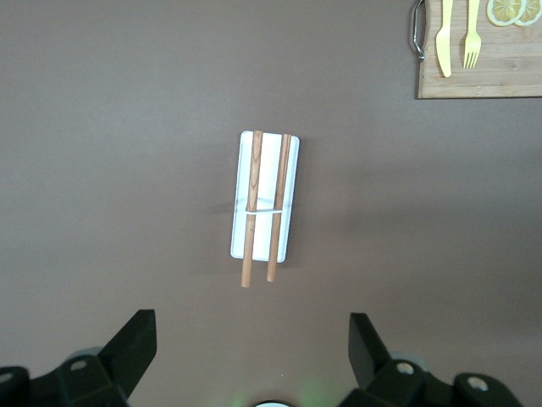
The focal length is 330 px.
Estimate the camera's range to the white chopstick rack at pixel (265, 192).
0.547 m or so.
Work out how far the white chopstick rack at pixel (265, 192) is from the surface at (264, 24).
I'd say 0.291 m.
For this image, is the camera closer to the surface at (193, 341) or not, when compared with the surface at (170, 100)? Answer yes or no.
No
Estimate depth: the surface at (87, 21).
It's 0.560 m away.
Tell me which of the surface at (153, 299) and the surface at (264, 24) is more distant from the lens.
the surface at (153, 299)
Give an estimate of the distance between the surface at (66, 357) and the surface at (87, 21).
My estimate is 0.659 m.
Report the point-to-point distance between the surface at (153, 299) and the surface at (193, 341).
Roughly 0.120 m in a straight line.
